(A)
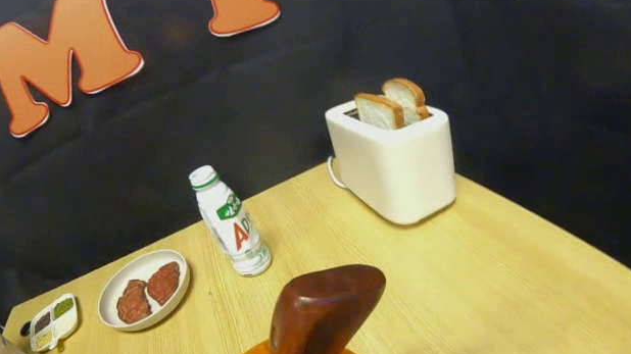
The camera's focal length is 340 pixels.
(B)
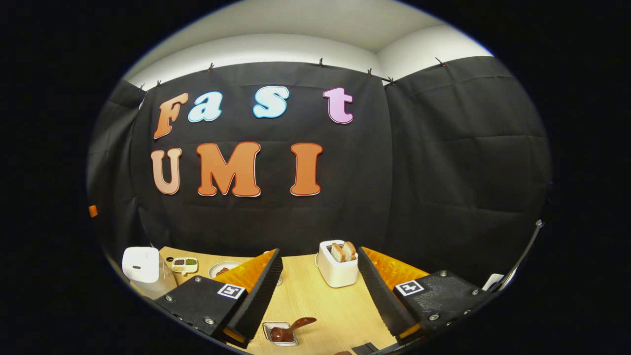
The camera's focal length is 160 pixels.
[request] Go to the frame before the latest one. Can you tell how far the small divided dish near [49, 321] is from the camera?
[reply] Estimated at 17.8 inches.
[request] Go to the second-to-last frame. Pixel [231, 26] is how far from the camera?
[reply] Approximately 23.7 inches.
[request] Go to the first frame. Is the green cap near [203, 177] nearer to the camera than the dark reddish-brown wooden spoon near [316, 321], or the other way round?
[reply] The dark reddish-brown wooden spoon.
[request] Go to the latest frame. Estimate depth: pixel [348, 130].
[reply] 32.8 inches from the camera.
